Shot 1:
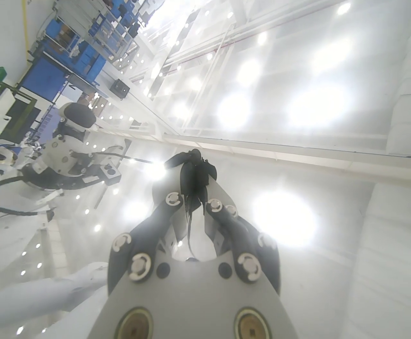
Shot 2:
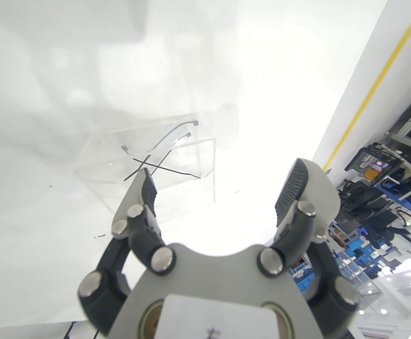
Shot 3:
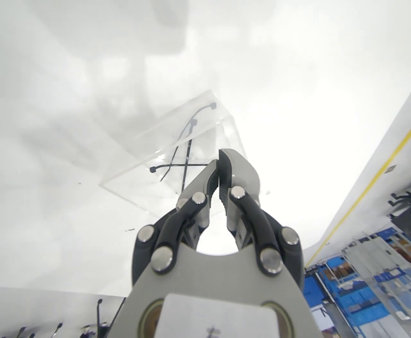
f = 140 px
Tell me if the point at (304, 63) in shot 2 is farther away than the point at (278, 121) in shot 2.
No.
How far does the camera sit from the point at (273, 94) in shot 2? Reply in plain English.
Looking through the camera, the point at (273, 94) in shot 2 is about 0.17m away.
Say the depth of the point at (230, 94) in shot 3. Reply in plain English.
From the lens, the point at (230, 94) in shot 3 is about 0.12m away.
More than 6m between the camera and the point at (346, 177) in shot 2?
No.
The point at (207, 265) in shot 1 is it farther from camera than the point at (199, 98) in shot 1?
No.
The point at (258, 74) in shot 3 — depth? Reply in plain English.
The point at (258, 74) in shot 3 appears at a camera distance of 0.11m.
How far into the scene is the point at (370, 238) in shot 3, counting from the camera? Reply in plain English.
In camera coordinates, the point at (370, 238) in shot 3 has a depth of 3.45m.
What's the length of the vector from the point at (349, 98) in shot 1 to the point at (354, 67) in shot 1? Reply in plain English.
Between the point at (349, 98) in shot 1 and the point at (354, 67) in shot 1, the distance is 0.68m.
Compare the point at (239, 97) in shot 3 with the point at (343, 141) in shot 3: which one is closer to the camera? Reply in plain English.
Measured from the camera, the closer of the point at (239, 97) in shot 3 and the point at (343, 141) in shot 3 is the point at (239, 97) in shot 3.
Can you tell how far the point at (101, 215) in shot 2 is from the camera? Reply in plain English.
The depth at the point at (101, 215) in shot 2 is 0.17m.
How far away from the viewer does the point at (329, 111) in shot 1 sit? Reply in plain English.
The depth of the point at (329, 111) in shot 1 is 2.13m.
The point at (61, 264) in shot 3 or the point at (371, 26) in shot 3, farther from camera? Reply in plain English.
Ranking the point at (61, 264) in shot 3 and the point at (371, 26) in shot 3 by depth, the farther comes out as the point at (61, 264) in shot 3.
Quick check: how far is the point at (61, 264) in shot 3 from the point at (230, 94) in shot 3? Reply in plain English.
The real-world distance between the point at (61, 264) in shot 3 and the point at (230, 94) in shot 3 is approximately 0.33m.
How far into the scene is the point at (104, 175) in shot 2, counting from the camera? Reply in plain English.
The distance between the camera and the point at (104, 175) in shot 2 comes out to 0.14m.
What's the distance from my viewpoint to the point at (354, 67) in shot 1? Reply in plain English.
In camera coordinates, the point at (354, 67) in shot 1 has a depth of 2.26m.
